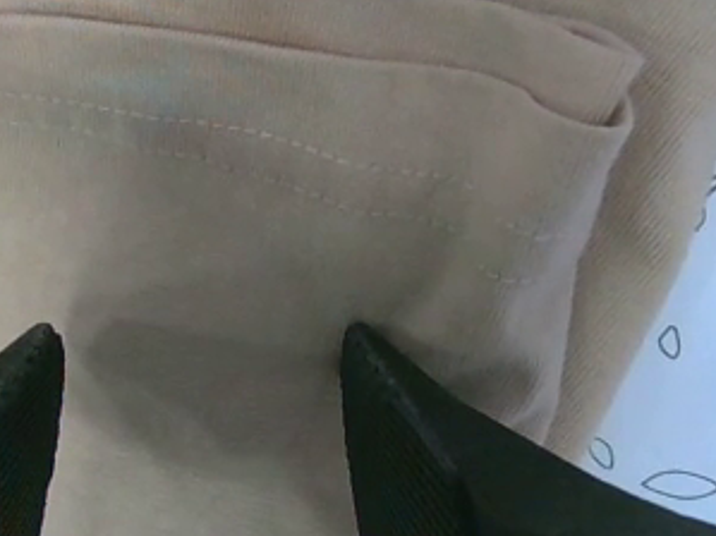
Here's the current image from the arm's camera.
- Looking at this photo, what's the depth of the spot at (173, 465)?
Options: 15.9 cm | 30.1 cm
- 15.9 cm
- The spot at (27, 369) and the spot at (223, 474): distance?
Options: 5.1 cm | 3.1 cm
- 5.1 cm
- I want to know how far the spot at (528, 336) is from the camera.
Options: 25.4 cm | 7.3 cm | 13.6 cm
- 13.6 cm
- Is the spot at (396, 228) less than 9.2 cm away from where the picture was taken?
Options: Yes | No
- No
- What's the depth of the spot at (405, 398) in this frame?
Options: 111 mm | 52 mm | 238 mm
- 111 mm
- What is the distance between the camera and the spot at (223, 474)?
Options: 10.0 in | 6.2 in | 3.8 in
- 6.2 in
